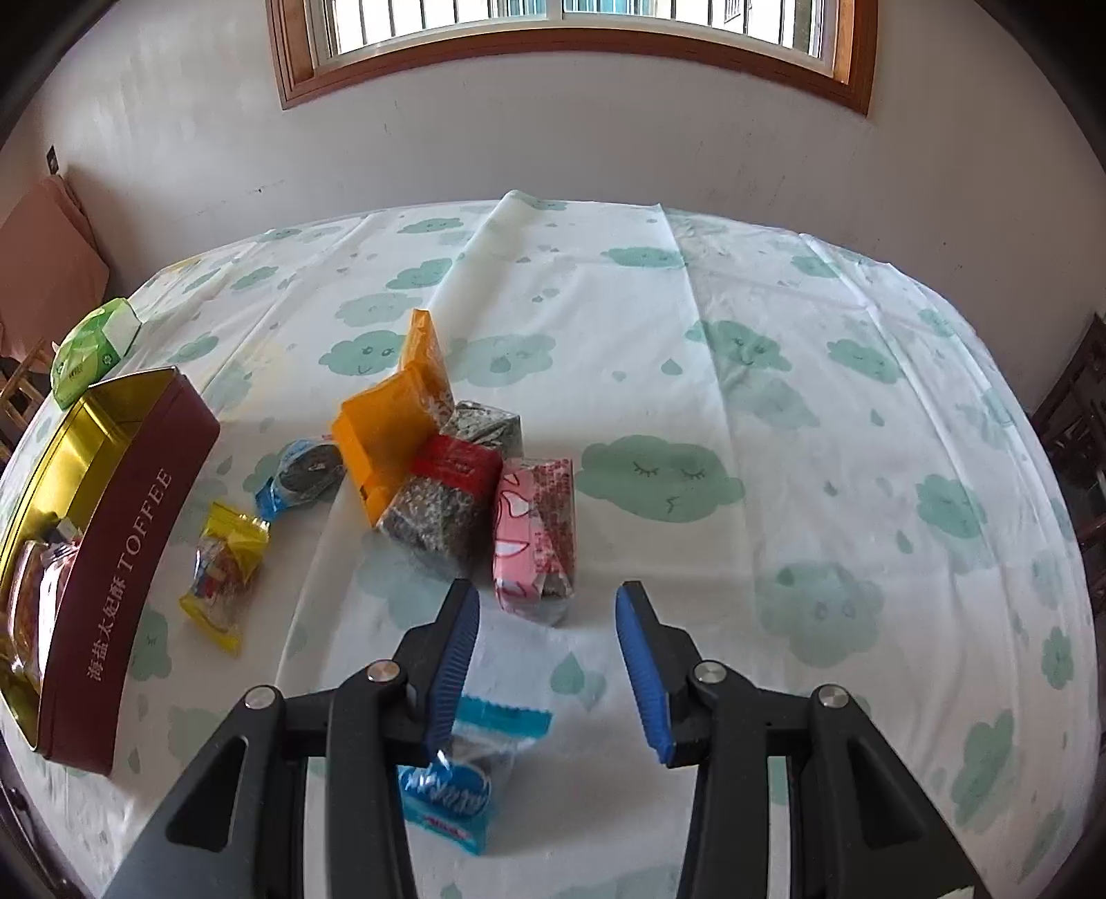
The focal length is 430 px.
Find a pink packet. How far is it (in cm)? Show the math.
Pixel: (536, 540)
Edges: (493, 539), (576, 539)
Apparent size = 576 - 493 = 83 px
Actual size ≈ 2.5 cm
Depth = focal length * actual size / apparent size = 430 * 2.5 / 83 = 13.0 cm
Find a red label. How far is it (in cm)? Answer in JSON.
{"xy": [463, 462], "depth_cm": 14.0}
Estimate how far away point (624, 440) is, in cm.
18.9
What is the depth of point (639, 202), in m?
0.88
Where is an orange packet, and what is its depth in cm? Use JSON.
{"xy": [395, 422], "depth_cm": 13.4}
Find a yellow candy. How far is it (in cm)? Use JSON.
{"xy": [222, 575], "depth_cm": 13.1}
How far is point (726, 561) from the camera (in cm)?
15.3
